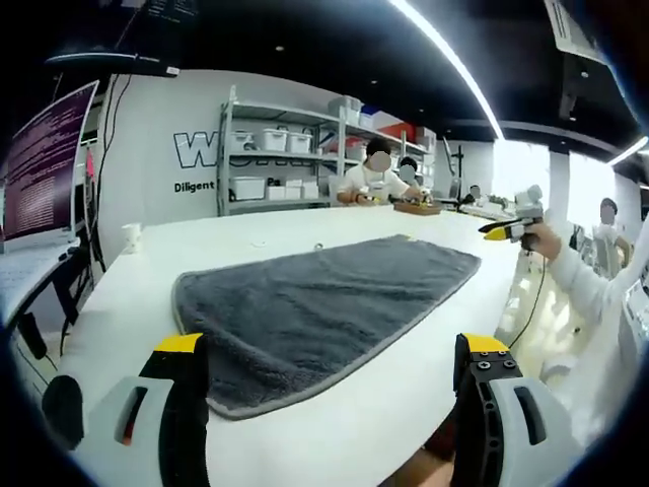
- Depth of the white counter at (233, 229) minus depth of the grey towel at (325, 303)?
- 47 centimeters.
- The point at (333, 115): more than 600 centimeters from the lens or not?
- No.
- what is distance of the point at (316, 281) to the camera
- 38 centimeters.
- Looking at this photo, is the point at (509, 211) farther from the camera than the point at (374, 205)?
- Yes.
